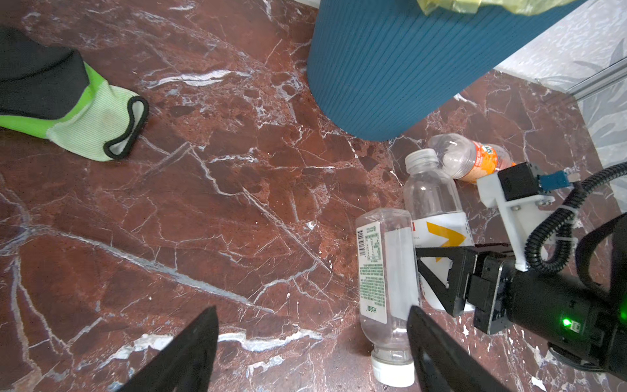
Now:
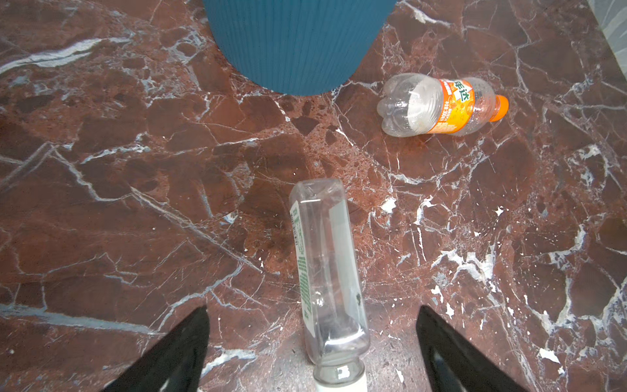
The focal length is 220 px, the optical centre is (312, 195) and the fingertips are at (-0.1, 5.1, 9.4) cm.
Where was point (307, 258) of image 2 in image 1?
[384, 265]
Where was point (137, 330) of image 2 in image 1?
[239, 300]
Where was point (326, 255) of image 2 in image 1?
[396, 266]
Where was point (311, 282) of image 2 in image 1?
[386, 283]
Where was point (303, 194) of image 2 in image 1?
[383, 218]
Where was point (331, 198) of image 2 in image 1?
[401, 224]
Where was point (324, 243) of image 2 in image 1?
[395, 256]
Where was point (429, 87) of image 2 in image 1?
[465, 143]
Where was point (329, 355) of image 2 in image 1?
[394, 339]
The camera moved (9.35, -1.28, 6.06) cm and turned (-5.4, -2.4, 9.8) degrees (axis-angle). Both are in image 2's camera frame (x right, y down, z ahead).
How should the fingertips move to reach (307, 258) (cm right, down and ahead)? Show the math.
In image 1: (384, 265)
Lens distortion: small
Without the rotation = (384, 265) rotated by (5.4, 2.4, -9.8) degrees = (402, 230)
Parallax in x = 402 - 307 = 95 px
Pixels from centre = 402 - 312 = 90 px
Depth = (focal length * move right - pixels from centre * move ahead) / parallax = (220 * 9.35 - 90 * 6.06) / 95 = (2057 - 545.4) / 95 = 1511.6 / 95 = 15.9 cm
Right of the camera ≈ -0.3 cm
Down from the camera ≈ 4.3 cm
Offset = (right, down, depth) - fingertips = (-0.3, 4.3, 15.9) - (-0.1, 5.1, 9.4) = (-0.2, -0.8, 6.5) cm
Is that point where the fingertips would close? no
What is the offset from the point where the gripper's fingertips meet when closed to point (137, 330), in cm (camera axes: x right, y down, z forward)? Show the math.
In image 1: (239, 300)
Lens distortion: small
Without the rotation = (239, 300) rotated by (5.4, 2.4, -9.8) degrees = (268, 284)
Parallax in x = 268 - 137 = 131 px
Pixels from centre = 268 - 312 = -44 px
Depth = (focal length * move right - pixels from centre * move ahead) / parallax = (220 * 9.35 - (-44) * 6.06) / 131 = (2057 - (-266.64)) / 131 = 2323.64 / 131 = 17.7 cm
Right of the camera ≈ -14.0 cm
Down from the camera ≈ 10.2 cm
Offset = (right, down, depth) - fingertips = (-14.0, 10.2, 17.7) - (-0.1, 5.1, 9.4) = (-13.9, 5.1, 8.3) cm
Is that point where the fingertips would close? no
